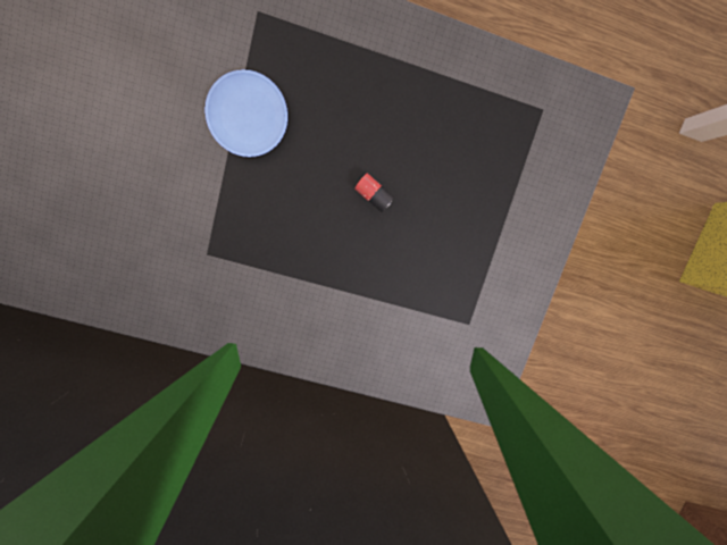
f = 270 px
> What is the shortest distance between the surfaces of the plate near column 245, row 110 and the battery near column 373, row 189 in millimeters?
~146mm.
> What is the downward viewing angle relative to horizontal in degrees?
~82°.
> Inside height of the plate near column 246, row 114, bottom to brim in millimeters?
~8mm.
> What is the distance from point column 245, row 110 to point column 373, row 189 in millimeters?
~248mm.
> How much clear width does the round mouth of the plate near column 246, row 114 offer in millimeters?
~123mm.
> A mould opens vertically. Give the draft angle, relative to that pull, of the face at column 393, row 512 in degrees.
~0°.
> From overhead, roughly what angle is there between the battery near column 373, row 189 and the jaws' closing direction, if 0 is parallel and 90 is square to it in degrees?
~39°.
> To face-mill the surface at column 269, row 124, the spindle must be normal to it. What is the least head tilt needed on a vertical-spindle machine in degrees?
~2°.
